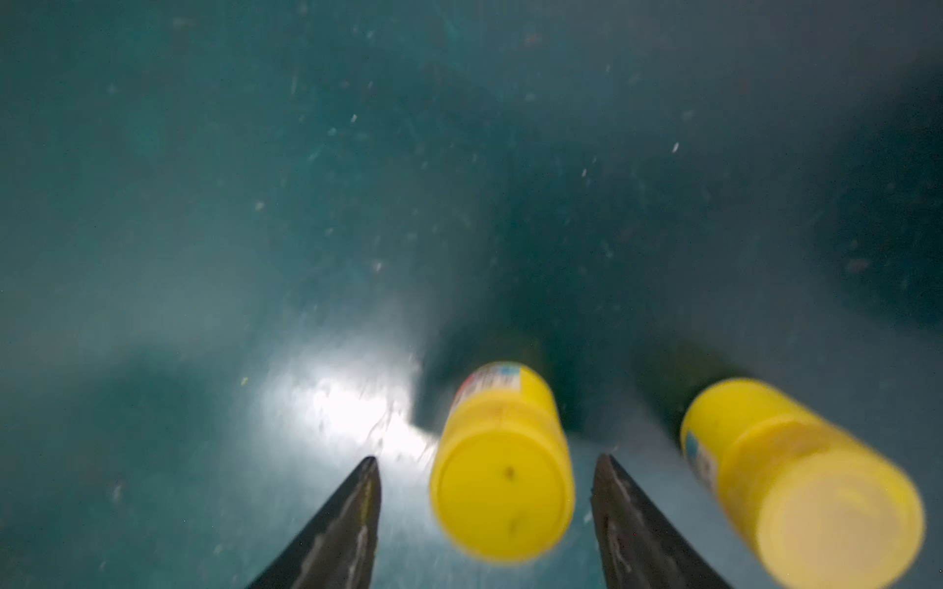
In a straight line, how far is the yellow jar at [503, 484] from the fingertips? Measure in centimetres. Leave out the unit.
3
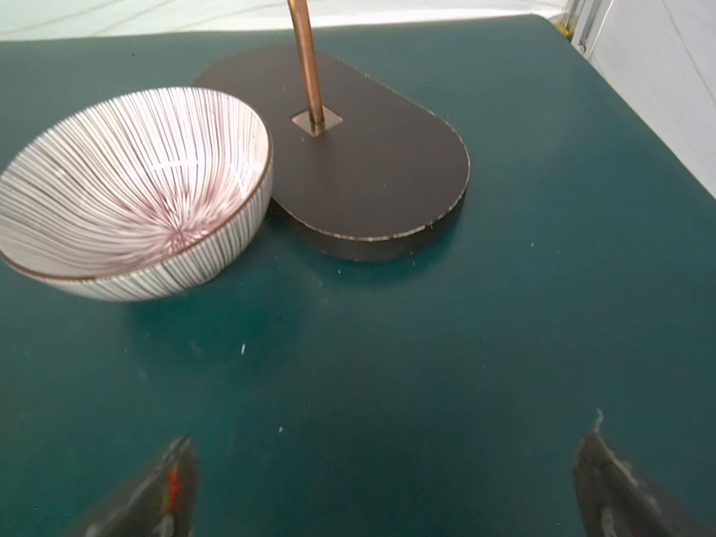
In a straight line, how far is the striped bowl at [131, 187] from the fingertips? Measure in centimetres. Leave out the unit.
20
